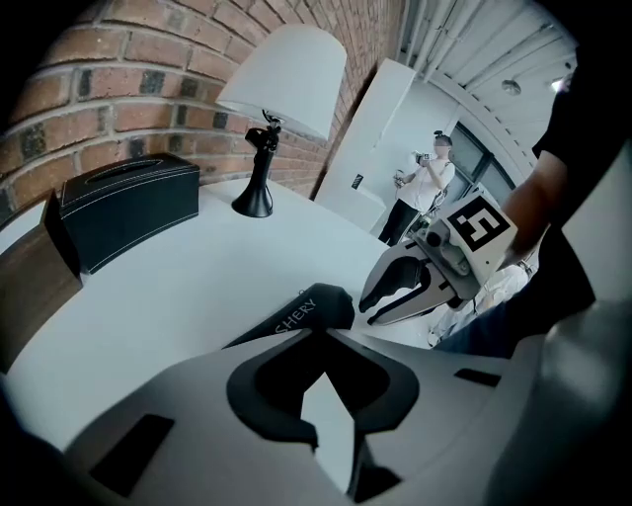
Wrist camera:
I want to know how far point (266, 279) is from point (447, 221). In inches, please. About 9.6 inches.
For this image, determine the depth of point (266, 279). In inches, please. About 8.2 inches.
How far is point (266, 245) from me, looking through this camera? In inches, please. About 10.2 inches.
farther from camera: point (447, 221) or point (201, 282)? Point (201, 282).
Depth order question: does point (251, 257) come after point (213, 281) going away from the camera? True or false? True.
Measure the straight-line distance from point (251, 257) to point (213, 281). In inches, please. About 2.7 inches.
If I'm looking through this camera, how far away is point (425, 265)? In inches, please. About 6.2 inches.
